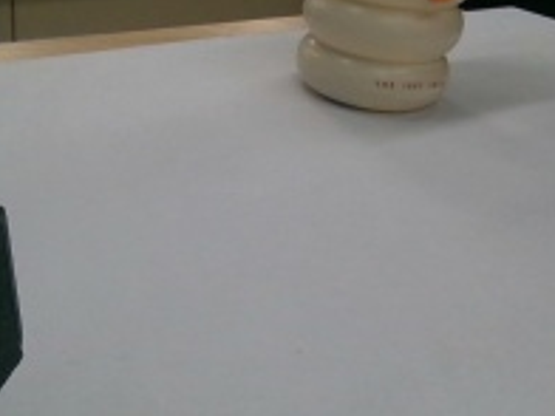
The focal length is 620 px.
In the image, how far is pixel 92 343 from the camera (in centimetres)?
20.0

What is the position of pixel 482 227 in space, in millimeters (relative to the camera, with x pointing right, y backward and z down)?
(96, -292, 9)

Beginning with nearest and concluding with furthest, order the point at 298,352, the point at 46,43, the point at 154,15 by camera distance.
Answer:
the point at 298,352 < the point at 46,43 < the point at 154,15

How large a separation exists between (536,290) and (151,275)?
0.510 feet

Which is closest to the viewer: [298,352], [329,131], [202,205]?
[298,352]

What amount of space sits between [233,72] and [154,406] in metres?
0.30

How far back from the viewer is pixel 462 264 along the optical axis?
0.26 meters

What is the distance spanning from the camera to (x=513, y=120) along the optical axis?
1.369 feet

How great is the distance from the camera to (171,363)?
197 mm

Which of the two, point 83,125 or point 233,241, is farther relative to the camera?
point 83,125

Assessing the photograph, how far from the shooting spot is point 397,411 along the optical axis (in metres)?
0.19

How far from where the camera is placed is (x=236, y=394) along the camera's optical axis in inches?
7.45

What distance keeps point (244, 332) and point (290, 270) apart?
4.2 centimetres

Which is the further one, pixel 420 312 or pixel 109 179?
pixel 109 179

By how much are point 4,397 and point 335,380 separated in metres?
0.10

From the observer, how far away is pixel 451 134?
1.269 ft

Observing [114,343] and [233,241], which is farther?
[233,241]

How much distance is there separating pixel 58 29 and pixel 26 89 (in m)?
1.31

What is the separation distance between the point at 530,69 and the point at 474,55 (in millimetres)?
49

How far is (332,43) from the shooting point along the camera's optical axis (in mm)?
388

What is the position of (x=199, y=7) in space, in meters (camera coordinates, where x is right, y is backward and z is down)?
(-0.223, -1.744, -0.569)

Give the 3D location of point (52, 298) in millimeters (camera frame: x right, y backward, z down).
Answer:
(-81, -216, 32)

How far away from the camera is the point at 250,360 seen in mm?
202
